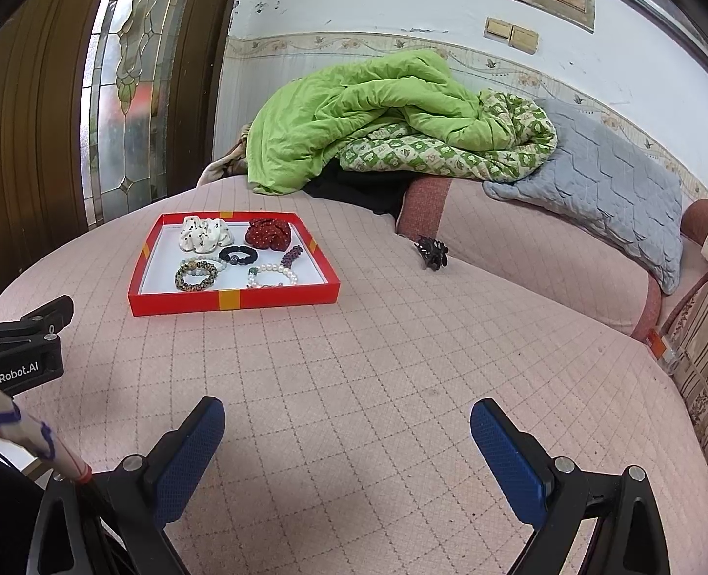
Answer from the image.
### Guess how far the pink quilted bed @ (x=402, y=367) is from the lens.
12.5 inches

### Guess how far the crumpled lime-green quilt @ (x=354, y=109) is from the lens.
27.1 inches

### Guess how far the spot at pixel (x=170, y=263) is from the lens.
14.9 inches

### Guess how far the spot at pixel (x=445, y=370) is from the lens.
12.9 inches

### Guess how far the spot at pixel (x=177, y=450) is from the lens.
2.6 inches

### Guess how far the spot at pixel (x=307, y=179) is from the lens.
29.2 inches

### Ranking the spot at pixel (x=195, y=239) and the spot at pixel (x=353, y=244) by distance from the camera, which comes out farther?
The spot at pixel (x=353, y=244)

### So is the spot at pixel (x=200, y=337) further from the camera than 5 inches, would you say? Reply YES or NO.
YES

